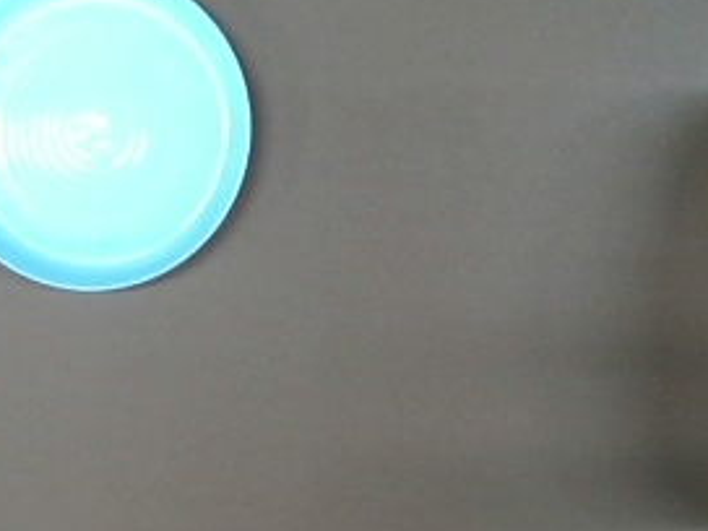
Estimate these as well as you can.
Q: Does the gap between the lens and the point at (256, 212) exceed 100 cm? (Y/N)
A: N
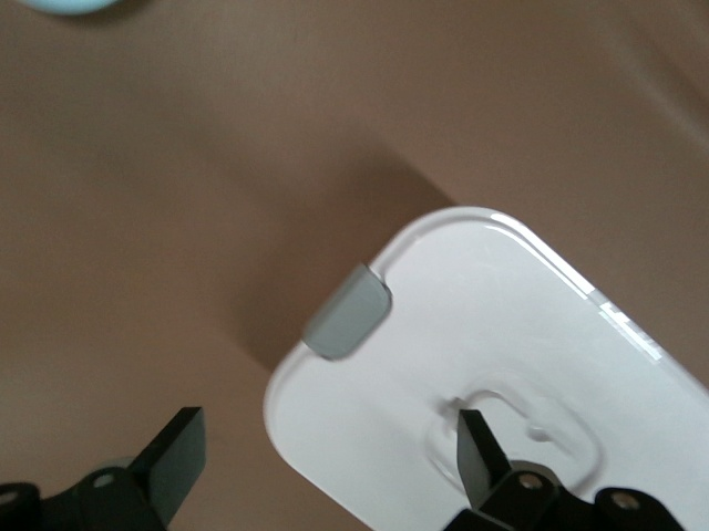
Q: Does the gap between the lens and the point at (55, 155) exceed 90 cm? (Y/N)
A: N
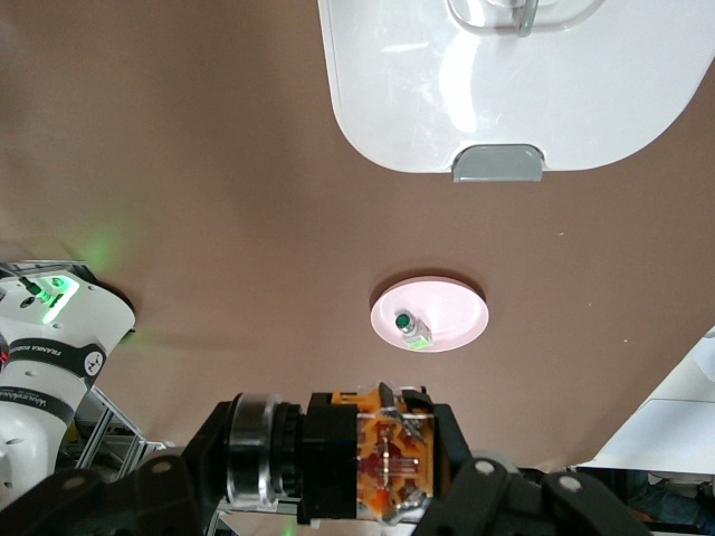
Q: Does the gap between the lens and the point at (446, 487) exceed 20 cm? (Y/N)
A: N
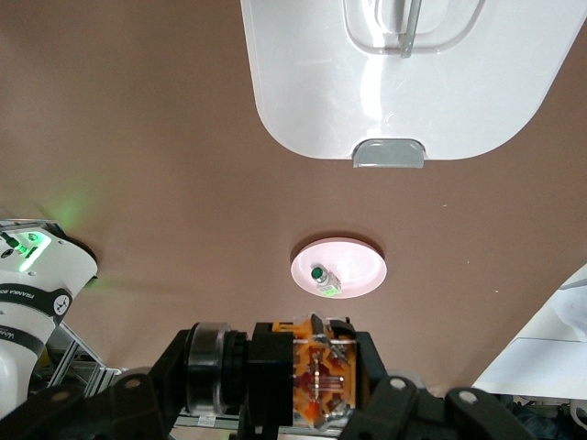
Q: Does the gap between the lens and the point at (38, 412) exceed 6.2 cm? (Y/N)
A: Y
